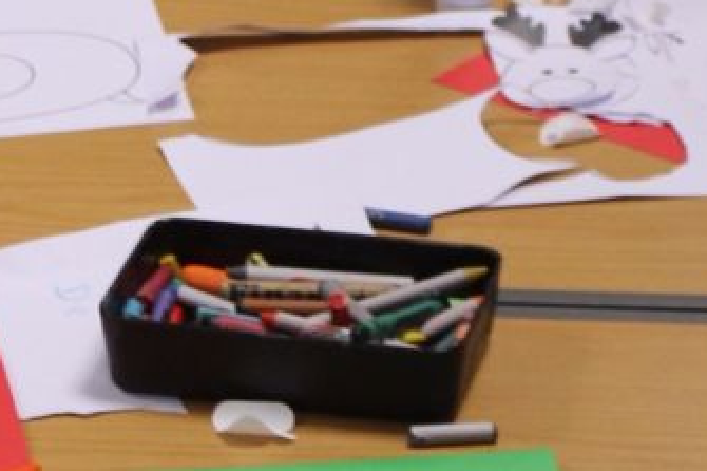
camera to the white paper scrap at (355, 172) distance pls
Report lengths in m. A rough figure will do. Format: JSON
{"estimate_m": 1.4}
